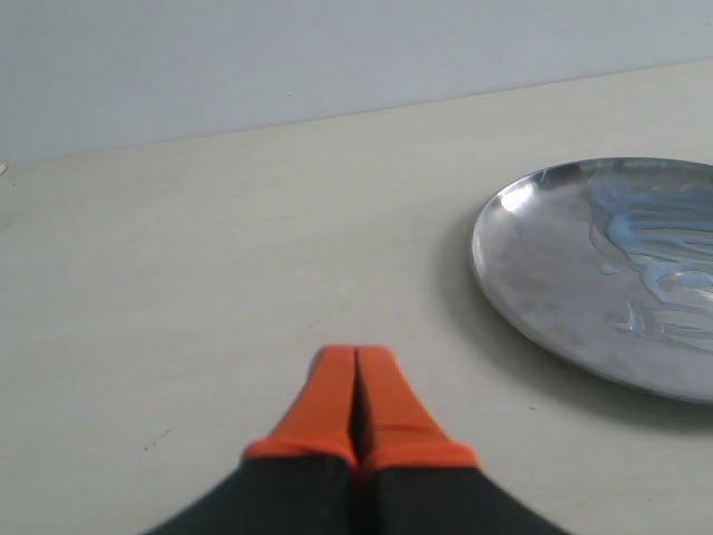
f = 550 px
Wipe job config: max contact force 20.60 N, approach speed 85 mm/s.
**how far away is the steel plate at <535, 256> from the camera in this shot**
40.1 cm

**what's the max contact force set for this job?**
The max contact force is set to 20.60 N.

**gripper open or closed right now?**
The gripper looks closed, with its two fingers together.

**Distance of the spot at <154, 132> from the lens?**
65.4 cm

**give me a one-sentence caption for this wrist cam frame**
A round metal plate smeared with a bluish gel-like substance sits on a pale tabletop, with orange gripper fingers in the foreground.

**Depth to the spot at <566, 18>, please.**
62.4 cm

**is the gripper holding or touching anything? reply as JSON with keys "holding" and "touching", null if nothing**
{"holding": null, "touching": null}

